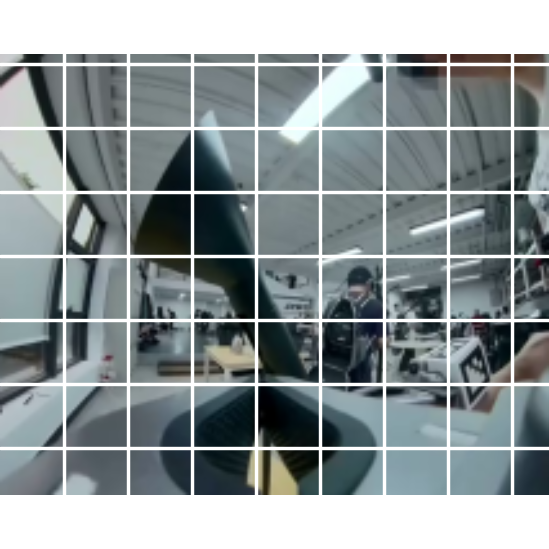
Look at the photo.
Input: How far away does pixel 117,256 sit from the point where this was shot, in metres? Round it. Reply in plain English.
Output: 2.4 m, roughly.
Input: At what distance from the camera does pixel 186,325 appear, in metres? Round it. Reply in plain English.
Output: Around 4.8 m.
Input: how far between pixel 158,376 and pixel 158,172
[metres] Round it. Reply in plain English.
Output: About 3.3 m, straight-line.
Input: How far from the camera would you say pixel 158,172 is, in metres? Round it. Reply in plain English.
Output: The camera is 1.8 m from pixel 158,172.
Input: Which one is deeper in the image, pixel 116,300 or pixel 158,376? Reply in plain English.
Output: Pixel 158,376 is the farther one.
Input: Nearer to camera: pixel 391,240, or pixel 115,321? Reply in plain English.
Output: Pixel 115,321.
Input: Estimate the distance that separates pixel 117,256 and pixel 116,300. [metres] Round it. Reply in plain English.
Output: 0.9 m or so.
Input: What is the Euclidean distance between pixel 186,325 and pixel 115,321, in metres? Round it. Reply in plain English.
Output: approx 3.0 m
